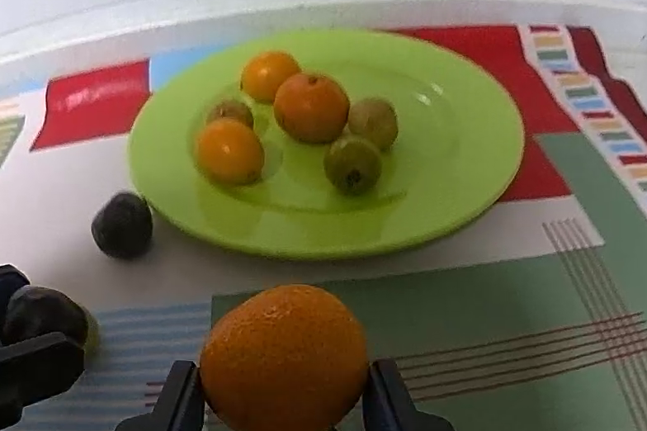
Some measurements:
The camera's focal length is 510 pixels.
2 centimeters wide hole, the large orange at [282, 363] pass or not

no

Tell me which of the green plate and the large orange at [282, 363] sits nearer to the lens.

It's the large orange.

